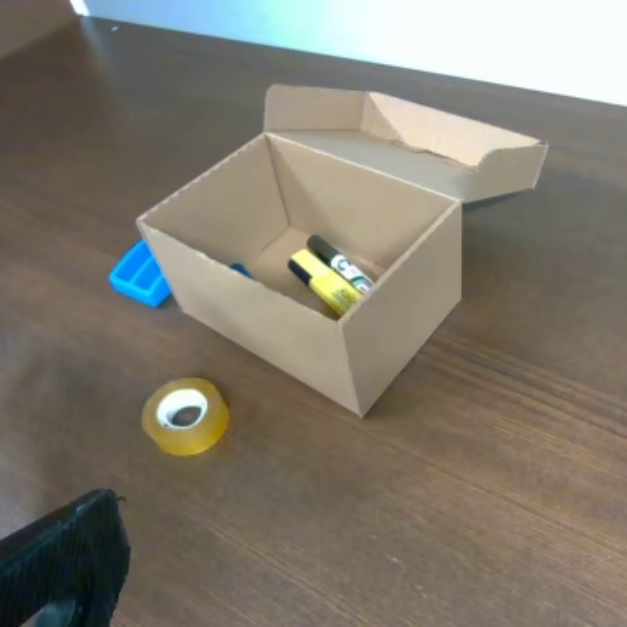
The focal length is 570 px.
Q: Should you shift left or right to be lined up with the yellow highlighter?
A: Going by the photo, left.
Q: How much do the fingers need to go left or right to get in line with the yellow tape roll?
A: Probably 158 millimetres left.
